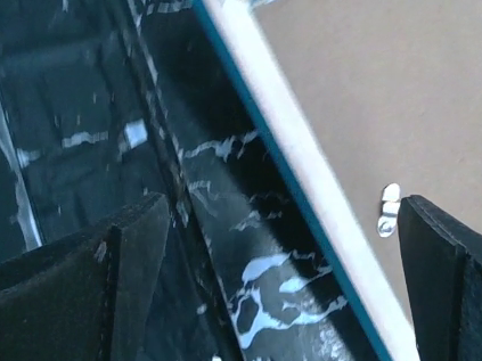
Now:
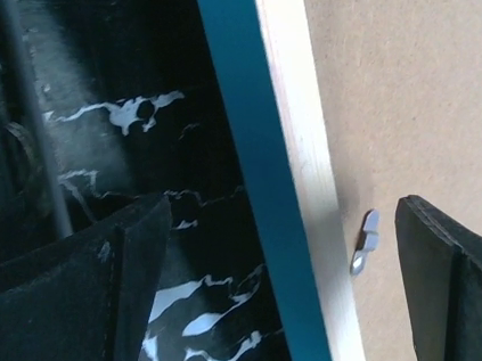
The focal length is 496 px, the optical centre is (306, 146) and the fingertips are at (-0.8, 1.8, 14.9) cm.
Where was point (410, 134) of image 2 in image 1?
[422, 126]
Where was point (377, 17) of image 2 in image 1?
[359, 49]
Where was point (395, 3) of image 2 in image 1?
[376, 36]
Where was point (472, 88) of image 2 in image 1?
out of view
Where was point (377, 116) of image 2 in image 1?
[377, 116]
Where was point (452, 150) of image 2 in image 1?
out of view
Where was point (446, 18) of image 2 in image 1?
[441, 35]
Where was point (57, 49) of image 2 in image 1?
[183, 117]
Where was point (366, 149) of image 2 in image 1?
[371, 140]
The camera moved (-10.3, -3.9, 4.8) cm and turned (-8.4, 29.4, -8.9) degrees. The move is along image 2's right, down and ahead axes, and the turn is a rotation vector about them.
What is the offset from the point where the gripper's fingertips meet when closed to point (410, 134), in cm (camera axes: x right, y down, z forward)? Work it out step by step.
Same point in image 1: (422, 126)
Lens distortion: small
Corrected for the turn = (422, 126) rotated by (8.4, -29.4, 8.9) degrees = (170, 48)
Shift in x = 170 - 410 = -240 px
Pixels from centre = 170 - 306 = -136 px
Depth = (focal length × move right - pixels from centre × move ahead) / shift = (496 × (-10.3) - (-136) × 4.8) / (-240) = (-5108.8 - (-652.8)) / (-240) = -4456 / (-240) = 18.6 cm
Right of the camera = (x - centre x) × depth / focal length = (410 - 306) × 18.6 / 496 = 3.9 cm
Down from the camera = (y - centre y) × depth / focal length = (134 - 146) × 18.6 / 496 = -0.5 cm
From the fingertips = (right, down, depth) - fingertips = (3.9, -0.5, 18.6) - (-0.8, 1.8, 14.9) = (4.7, -2.3, 3.7) cm
Between the fingers? no
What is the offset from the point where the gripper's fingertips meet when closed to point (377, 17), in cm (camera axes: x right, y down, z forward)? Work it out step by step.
Same point in image 1: (359, 49)
Lens distortion: small
Corrected for the turn = (359, 49) rotated by (8.4, -29.4, 8.9) degrees = (113, -52)
Shift in x = 113 - 377 = -264 px
Pixels from centre = 113 - 306 = -193 px
Depth = (focal length × move right - pixels from centre × move ahead) / shift = (496 × (-10.3) - (-193) × 4.8) / (-264) = (-5108.8 - (-926.4)) / (-264) = -4182.4 / (-264) = 15.8 cm
Right of the camera = (x - centre x) × depth / focal length = (377 - 306) × 15.8 / 496 = 2.3 cm
Down from the camera = (y - centre y) × depth / focal length = (17 - 146) × 15.8 / 496 = -4.1 cm
From the fingertips = (right, down, depth) - fingertips = (2.3, -4.1, 15.8) - (-0.8, 1.8, 14.9) = (3.1, -5.9, 0.9) cm
Between the fingers? no
